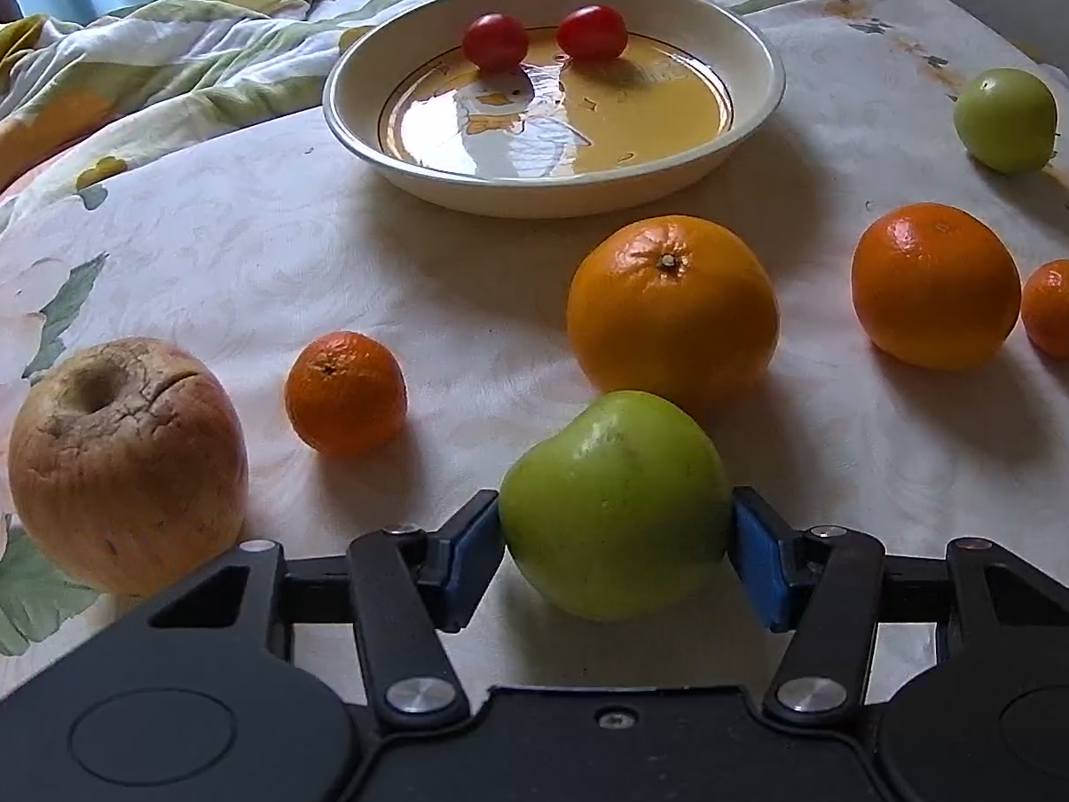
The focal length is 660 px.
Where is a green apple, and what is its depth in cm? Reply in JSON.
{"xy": [617, 513], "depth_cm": 12.1}
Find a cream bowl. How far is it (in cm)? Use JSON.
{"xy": [366, 76], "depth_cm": 27.2}
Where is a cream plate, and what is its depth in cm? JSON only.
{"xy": [559, 137], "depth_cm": 26.8}
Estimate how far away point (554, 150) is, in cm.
26.1
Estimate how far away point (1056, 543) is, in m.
0.163
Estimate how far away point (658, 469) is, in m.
0.124
